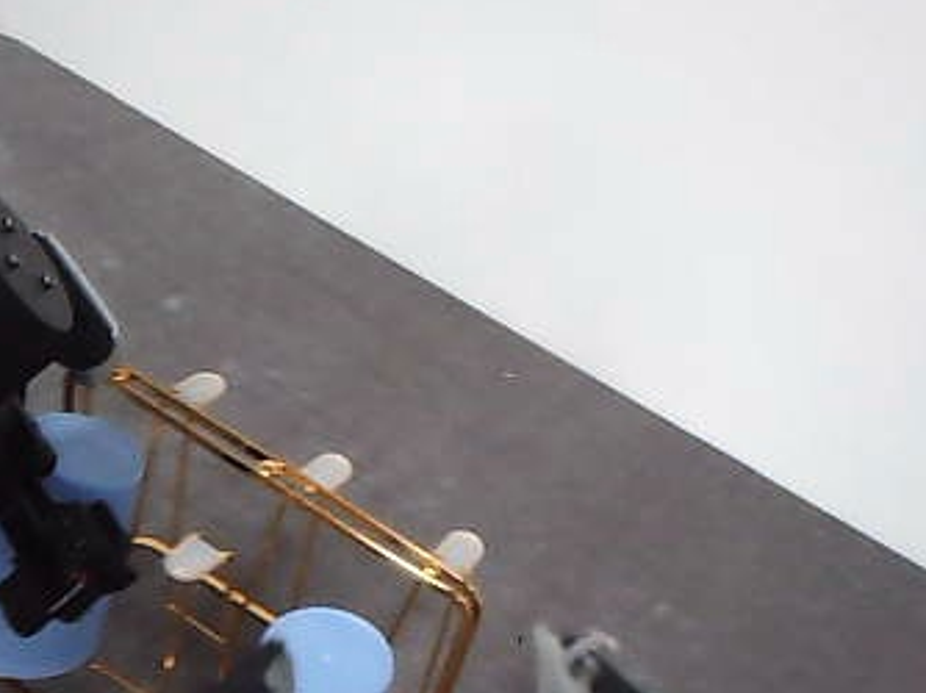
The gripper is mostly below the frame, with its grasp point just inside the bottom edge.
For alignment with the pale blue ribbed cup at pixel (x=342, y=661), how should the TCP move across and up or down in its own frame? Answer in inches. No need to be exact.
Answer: 2 inches to the left, 8 inches down.
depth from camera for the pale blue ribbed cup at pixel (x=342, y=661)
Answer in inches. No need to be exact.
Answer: About 20 inches.
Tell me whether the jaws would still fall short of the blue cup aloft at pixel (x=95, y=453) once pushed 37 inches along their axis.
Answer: No.
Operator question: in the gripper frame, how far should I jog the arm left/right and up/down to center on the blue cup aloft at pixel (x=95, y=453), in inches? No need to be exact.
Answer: 6 inches to the left, 5 inches down.
